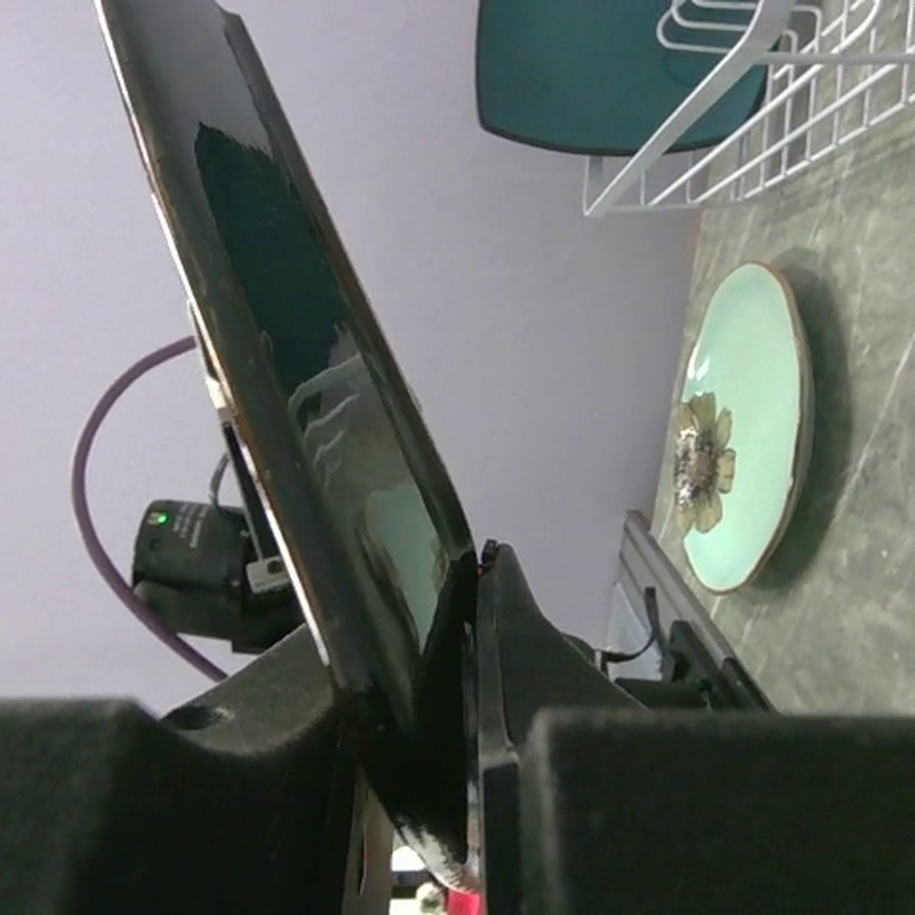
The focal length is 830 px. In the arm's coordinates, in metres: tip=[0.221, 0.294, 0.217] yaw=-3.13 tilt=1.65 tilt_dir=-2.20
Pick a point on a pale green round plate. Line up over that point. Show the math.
Pale green round plate: at (744, 389)
Where the gripper would land: right of the image
Gap right in the image ≈ -0.002 m
Gap up in the image ≈ 0.377 m
Image right, in the arm's axes = (cos(yaw), sin(yaw)) = (cos(-3.13), sin(-3.13)) = (-1.000, -0.012)
Image up, in the arm's axes = (-sin(yaw), cos(yaw)) = (0.012, -1.000)
Move = gap right × image right + gap up × image up = -0.002 × (-1.000, -0.012) + 0.377 × (0.012, -1.000) = (0.007, -0.377) m
New position = tip + move = (0.221, 0.294) + (0.007, -0.377) = (0.228, -0.083) m
Distance to move = √(0.007² + (-0.377)²) = 0.377 m
Lined up before the move (within 0.02 m)? 0.377 ≥ 0.02, so no
